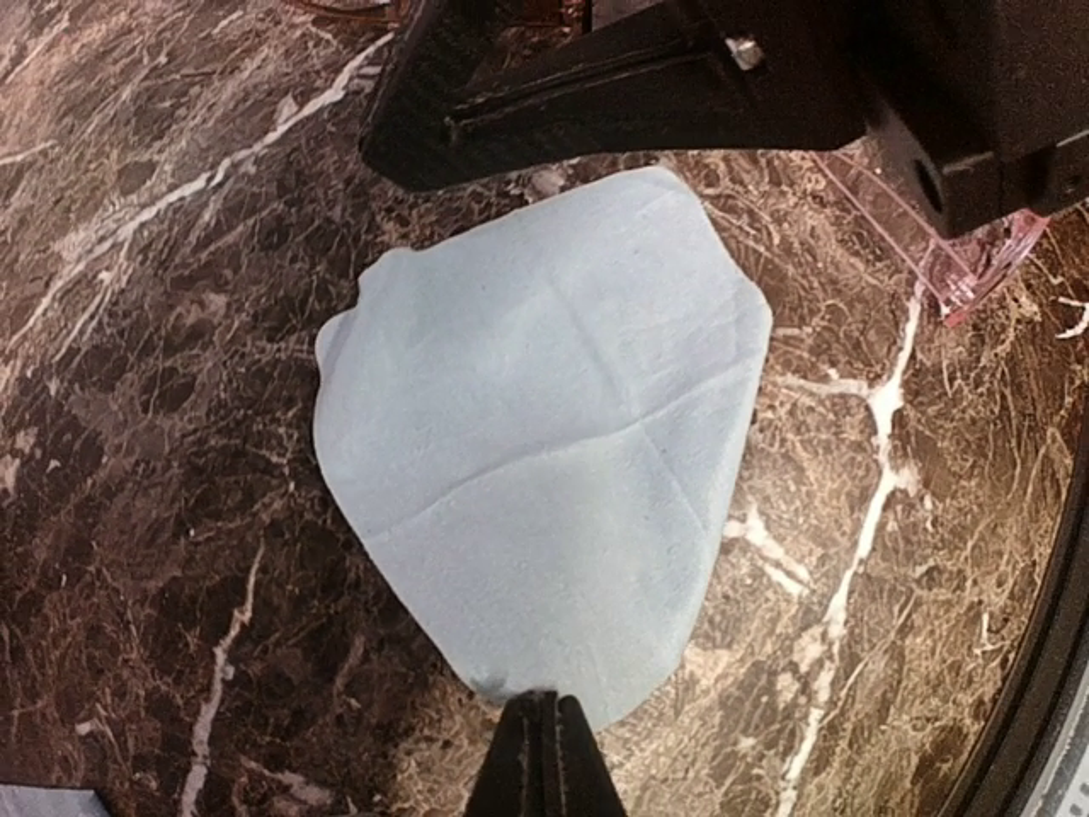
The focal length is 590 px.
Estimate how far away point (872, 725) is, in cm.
14.7
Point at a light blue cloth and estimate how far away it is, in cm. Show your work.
Position in the image: (541, 378)
Endpoints: (444, 244), (695, 617)
Apparent size = sqrt((695 - 444)^2 + (617 - 244)^2) = 450 px
Physical size ≈ 12.2 cm
Depth = focal length * physical size / apparent size = 590 * 12.2 / 450 = 16.0 cm
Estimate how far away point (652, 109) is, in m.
0.082
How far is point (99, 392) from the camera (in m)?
0.145
